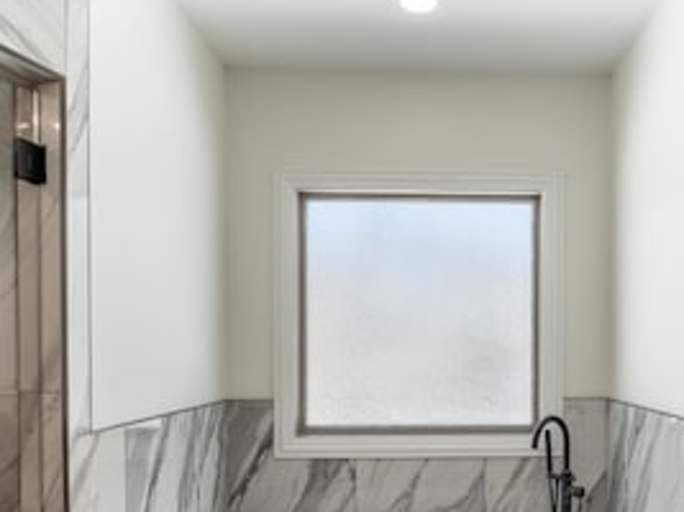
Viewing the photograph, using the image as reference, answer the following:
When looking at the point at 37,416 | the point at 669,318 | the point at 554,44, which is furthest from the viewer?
the point at 554,44

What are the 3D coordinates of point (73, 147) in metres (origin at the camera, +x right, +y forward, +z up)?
(-0.69, 2.14, 0.27)

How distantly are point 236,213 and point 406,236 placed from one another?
2.49ft

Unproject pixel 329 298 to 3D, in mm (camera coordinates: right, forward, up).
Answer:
(-51, 3548, -206)

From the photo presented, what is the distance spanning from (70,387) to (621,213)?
2.31 meters

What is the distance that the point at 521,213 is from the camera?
3535mm

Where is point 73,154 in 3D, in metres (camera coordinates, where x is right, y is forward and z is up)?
(-0.69, 2.14, 0.25)

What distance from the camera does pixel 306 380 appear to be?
350 cm

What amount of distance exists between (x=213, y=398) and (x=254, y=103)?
1306 millimetres

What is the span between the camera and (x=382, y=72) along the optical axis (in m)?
3.54

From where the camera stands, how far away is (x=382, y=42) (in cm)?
325

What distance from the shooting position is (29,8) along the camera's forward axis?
2.04 m

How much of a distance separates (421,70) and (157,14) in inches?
47.3

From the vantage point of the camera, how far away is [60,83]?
214 centimetres

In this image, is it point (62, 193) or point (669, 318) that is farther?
point (669, 318)

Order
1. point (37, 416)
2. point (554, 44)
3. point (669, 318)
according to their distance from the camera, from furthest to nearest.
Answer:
1. point (554, 44)
2. point (669, 318)
3. point (37, 416)

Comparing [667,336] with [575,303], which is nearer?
[667,336]

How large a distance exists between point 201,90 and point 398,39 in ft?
2.65

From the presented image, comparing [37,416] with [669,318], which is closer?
[37,416]

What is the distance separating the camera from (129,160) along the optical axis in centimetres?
248

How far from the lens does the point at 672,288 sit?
254 centimetres

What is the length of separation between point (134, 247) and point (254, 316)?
1.07 metres

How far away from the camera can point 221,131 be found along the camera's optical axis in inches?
137
